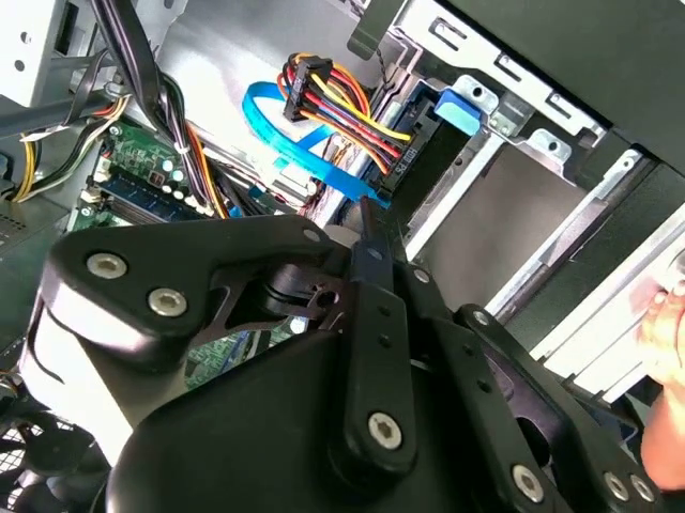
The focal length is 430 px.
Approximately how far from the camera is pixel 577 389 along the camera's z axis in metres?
0.415

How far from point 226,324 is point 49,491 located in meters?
0.299

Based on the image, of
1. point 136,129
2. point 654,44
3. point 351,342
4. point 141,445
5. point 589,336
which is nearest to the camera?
point 141,445

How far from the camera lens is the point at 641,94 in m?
0.134

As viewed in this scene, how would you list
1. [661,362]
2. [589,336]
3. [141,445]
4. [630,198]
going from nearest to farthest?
[141,445] < [630,198] < [661,362] < [589,336]

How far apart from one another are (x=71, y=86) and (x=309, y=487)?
251 millimetres

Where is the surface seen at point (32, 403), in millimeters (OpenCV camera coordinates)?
(-242, 118, 329)

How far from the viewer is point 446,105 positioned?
14.9 cm

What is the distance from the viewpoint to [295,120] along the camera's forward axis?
0.171 metres

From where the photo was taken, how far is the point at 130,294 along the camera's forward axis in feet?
0.232

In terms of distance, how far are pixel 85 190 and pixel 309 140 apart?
0.177 metres

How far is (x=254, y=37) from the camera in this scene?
0.286 metres

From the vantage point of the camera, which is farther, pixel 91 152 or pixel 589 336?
pixel 589 336

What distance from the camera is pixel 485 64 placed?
135mm

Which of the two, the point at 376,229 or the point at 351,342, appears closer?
the point at 351,342

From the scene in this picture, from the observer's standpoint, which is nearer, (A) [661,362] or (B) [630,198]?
(B) [630,198]

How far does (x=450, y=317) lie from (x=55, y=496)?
1.091 ft

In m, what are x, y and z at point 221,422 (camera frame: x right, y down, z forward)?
(-0.018, 0.026, 0.064)

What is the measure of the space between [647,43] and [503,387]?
112mm

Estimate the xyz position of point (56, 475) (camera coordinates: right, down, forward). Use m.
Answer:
(-0.205, 0.160, 0.301)

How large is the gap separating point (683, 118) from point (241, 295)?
0.150m

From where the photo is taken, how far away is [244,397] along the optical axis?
0.070 meters

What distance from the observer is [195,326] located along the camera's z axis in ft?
0.236
